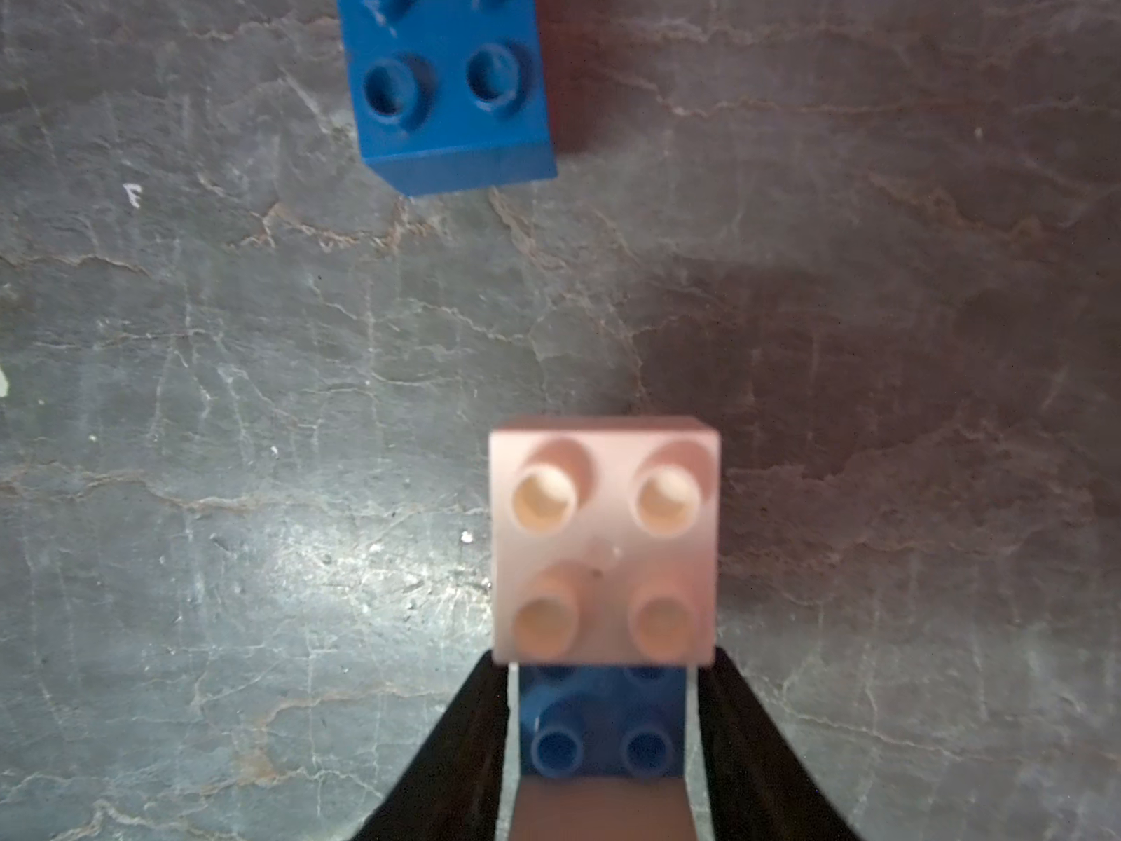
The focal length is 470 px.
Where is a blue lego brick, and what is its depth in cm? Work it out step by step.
Position in the image: (602, 716)
Edge pixels: (519, 722), (684, 722)
Span in pixels = 684 − 519 = 165 px
Physical span ≈ 3.0 cm
Distance = focal length × physical span / span in pixels = 470 × 3.0 / 165 = 8.5 cm
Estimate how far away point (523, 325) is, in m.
0.119
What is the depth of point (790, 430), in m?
0.123
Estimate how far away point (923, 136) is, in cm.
11.5
